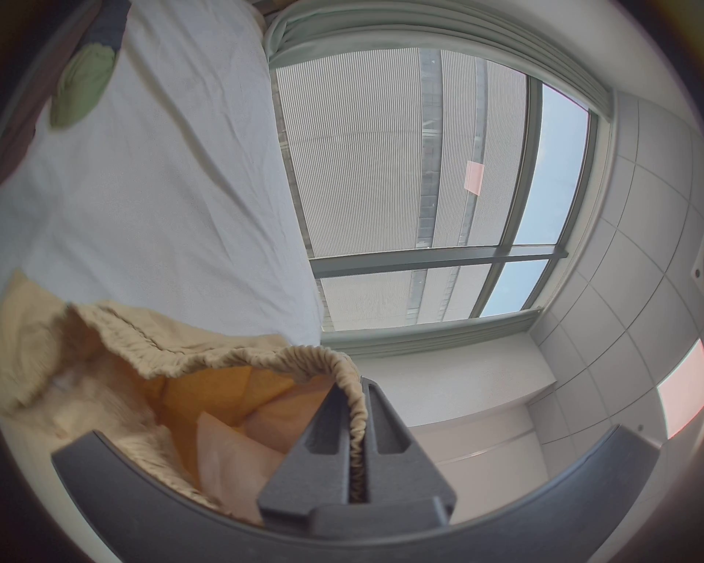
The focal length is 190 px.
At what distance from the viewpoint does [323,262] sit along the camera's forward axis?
1.418 meters

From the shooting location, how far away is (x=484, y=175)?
102.0cm

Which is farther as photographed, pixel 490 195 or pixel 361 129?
pixel 490 195

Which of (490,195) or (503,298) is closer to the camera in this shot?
(490,195)

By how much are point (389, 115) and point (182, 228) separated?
1092mm

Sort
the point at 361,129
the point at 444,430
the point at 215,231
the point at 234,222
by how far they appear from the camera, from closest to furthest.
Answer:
the point at 215,231
the point at 234,222
the point at 361,129
the point at 444,430

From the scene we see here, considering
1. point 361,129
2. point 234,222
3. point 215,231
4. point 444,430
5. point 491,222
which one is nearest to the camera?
point 215,231

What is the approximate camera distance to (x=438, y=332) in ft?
5.780

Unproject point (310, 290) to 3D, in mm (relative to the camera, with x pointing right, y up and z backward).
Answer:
(-269, -58, -1244)

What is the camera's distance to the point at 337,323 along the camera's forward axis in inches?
68.01

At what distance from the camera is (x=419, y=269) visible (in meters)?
1.390

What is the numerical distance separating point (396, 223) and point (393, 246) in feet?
0.621

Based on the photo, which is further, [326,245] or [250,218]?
[326,245]

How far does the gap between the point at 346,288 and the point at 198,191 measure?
3.955 feet

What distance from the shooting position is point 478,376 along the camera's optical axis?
169.4 centimetres

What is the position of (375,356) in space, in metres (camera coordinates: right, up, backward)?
(0.254, -0.795, -1.938)

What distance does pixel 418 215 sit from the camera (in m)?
1.232

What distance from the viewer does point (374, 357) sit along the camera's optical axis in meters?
1.956

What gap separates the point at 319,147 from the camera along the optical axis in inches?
36.48

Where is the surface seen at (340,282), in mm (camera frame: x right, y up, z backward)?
(-82, -2, -1421)

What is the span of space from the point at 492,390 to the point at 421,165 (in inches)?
87.85

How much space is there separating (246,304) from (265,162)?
1.887ft

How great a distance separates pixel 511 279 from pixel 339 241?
1.809 metres
